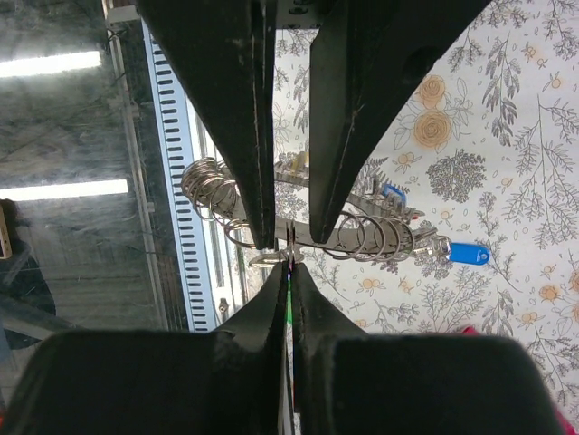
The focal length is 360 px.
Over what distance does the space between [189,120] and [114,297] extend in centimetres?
27.2

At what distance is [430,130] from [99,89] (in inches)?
15.31

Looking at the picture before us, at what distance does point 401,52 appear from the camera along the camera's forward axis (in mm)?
72

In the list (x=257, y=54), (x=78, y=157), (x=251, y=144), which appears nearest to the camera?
(x=257, y=54)

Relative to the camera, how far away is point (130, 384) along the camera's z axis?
3.1 cm

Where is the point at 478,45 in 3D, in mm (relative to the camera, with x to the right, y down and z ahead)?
(190, -180, 359)

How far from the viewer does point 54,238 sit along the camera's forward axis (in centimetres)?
48.4

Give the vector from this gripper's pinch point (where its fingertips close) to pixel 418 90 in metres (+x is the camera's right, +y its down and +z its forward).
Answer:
(0.135, -0.159, 0.228)

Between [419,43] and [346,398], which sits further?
[419,43]

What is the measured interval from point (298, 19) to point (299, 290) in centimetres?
9.0

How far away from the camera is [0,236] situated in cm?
47.7

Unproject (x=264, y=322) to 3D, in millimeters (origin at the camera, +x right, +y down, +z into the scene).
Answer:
(-6, 23, 82)

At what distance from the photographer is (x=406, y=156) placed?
39.6 cm

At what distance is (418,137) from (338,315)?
13.68 inches

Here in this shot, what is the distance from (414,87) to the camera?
3.26 inches

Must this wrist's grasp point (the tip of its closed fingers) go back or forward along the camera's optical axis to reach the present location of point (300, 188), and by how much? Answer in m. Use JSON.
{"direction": "forward", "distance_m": 0.272}

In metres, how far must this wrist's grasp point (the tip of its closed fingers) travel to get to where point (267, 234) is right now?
0.029

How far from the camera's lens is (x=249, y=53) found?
0.068m

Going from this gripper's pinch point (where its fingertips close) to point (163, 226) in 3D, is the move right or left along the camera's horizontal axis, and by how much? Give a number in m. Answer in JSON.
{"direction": "left", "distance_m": 0.166}

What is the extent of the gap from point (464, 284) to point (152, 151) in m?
0.411

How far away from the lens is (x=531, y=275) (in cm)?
41.0

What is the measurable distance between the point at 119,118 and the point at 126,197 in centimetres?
9.7

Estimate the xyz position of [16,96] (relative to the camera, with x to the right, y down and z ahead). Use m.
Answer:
(-0.346, -0.156, 0.438)

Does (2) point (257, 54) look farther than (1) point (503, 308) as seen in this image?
No

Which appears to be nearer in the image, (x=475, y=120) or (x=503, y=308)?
(x=475, y=120)

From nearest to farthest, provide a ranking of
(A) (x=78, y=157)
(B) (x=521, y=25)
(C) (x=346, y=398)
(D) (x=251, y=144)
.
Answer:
(C) (x=346, y=398) → (D) (x=251, y=144) → (B) (x=521, y=25) → (A) (x=78, y=157)

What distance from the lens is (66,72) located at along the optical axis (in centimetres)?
42.3
